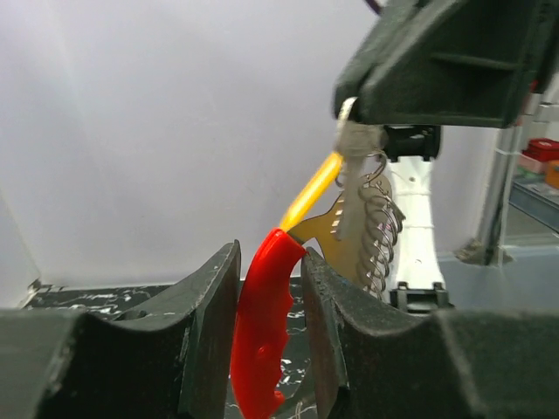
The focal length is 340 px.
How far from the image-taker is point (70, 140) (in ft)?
2.15

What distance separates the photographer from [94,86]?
60.6cm

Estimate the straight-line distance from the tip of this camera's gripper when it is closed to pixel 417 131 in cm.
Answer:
41.2

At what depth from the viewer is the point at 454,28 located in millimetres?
119

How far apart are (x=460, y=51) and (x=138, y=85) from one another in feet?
1.94

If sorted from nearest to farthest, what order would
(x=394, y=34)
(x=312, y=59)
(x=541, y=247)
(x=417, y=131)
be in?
(x=394, y=34), (x=417, y=131), (x=312, y=59), (x=541, y=247)

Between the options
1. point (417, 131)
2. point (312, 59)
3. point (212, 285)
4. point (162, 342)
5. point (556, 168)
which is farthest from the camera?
point (556, 168)

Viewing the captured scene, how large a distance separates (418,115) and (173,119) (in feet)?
1.89

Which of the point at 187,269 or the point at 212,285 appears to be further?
the point at 187,269

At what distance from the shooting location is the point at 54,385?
0.03 meters

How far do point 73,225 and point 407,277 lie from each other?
689 millimetres

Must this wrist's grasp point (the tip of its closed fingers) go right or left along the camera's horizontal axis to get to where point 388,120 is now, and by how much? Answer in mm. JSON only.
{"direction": "right", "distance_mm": 40}

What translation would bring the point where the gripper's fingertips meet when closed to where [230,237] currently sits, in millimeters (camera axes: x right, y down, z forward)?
(-92, 38, 605)

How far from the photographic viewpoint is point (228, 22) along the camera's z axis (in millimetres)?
552

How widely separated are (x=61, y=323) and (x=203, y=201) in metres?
0.69

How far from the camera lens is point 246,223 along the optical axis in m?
0.73

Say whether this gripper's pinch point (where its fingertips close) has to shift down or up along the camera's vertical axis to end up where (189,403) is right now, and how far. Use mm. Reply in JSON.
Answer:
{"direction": "down", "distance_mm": 21}

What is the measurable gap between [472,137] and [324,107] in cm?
29.9

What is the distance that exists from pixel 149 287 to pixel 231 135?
384mm

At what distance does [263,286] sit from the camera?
13.4 cm

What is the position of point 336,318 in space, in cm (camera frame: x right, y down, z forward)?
(1.4, 2.3, 7.3)

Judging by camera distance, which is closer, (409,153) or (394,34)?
(394,34)

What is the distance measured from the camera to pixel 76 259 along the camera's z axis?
2.612 feet

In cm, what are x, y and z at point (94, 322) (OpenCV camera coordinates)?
(-1.9, 1.2, 3.7)

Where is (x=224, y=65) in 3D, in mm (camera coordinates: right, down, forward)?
(-82, -252, 584)

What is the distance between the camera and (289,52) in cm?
57.3

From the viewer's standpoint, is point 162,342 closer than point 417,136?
Yes
